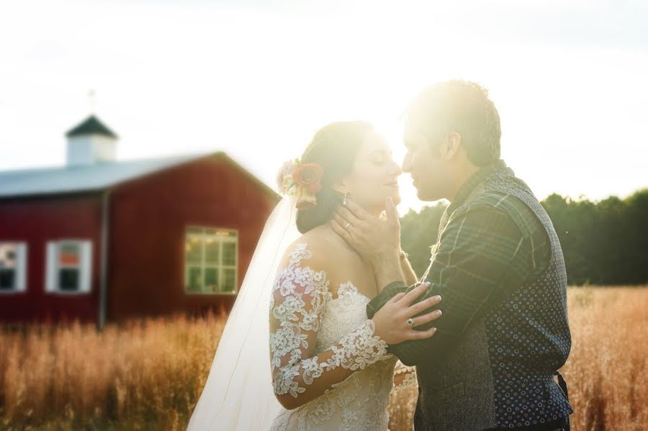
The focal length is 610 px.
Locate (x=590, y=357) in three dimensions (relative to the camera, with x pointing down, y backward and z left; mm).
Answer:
(1393, -6031, -2620)

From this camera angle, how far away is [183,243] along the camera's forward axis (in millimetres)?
18109

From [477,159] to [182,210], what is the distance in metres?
16.5

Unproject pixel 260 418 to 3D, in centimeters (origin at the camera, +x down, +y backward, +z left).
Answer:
(119, -361, 37)

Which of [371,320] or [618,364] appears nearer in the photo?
[371,320]

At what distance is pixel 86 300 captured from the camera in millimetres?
16531

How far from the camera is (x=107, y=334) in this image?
10555mm

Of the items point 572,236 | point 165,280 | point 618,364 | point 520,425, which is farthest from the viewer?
point 165,280

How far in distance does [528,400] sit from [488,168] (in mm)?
972

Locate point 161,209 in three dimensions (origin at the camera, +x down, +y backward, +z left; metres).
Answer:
(-0.17, -17.91, 4.73)

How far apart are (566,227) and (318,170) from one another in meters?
4.06

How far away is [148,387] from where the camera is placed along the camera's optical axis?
270 inches

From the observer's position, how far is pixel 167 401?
6445 millimetres

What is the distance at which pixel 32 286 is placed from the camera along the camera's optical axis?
1775cm

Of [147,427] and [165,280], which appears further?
[165,280]

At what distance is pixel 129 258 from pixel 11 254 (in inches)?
176

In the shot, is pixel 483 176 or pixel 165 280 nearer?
pixel 483 176

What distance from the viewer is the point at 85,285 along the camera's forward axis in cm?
1667

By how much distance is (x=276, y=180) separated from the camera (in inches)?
148

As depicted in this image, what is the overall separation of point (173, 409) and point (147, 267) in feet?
38.1

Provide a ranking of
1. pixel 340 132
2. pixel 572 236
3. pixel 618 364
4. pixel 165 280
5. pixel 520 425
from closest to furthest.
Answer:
pixel 520 425
pixel 340 132
pixel 618 364
pixel 572 236
pixel 165 280

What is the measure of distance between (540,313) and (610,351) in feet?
14.3

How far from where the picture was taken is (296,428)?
3.05 metres
